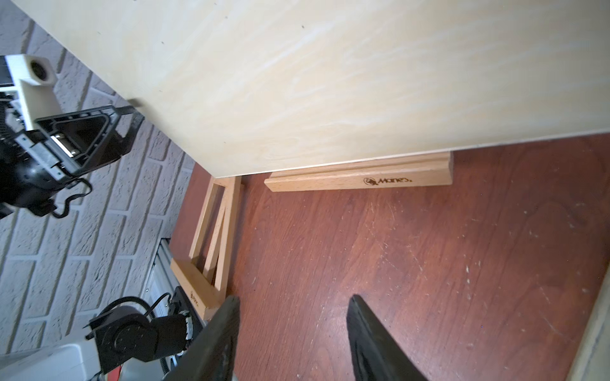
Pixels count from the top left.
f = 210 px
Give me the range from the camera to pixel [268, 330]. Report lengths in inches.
11.6 in.
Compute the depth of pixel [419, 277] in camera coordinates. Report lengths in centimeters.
Somewhere near 18.8 cm.
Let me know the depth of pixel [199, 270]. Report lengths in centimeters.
Depth: 43.3 cm.
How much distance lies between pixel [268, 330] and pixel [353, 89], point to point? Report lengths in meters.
They're about 0.296 m apart.
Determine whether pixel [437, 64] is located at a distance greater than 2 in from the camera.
yes
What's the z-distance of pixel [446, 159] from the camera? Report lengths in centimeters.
15.3 cm or so.
